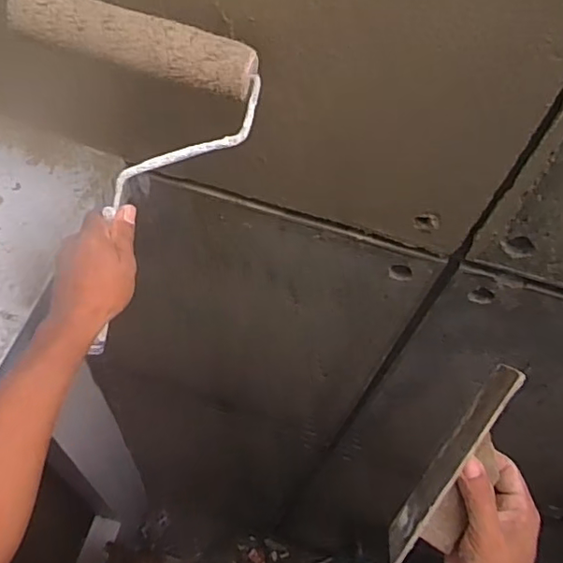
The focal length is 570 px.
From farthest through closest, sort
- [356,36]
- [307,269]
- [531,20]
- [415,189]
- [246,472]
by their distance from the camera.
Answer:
[246,472]
[307,269]
[415,189]
[356,36]
[531,20]

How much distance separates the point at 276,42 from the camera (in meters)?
0.55

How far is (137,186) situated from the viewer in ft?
2.59

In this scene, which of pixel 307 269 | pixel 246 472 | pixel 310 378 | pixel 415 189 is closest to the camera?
pixel 415 189

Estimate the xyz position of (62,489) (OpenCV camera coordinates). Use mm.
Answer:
(-791, 751, 2046)

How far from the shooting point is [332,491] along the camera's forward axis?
2559 mm

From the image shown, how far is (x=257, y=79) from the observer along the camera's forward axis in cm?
52.8

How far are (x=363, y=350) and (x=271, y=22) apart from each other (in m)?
0.61

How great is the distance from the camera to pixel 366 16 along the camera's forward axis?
50.3 centimetres

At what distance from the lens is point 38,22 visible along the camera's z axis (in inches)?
20.28

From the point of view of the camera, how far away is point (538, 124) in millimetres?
542

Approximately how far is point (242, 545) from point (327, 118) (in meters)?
2.53

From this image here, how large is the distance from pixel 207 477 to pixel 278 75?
244.6 centimetres

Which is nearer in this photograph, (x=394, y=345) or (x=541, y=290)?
(x=541, y=290)

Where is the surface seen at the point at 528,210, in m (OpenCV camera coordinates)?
(0.277, -0.079, 0.632)

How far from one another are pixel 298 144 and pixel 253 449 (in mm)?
2238

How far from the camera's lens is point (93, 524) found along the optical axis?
84.24 inches

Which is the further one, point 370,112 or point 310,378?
point 310,378

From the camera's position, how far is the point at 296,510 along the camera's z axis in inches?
102.99

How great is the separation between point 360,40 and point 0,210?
0.45 meters

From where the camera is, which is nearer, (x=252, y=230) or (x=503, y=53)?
(x=503, y=53)

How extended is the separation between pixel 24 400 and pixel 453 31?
1.563 feet

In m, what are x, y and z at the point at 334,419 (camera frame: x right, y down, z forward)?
(0.118, 0.308, 1.260)
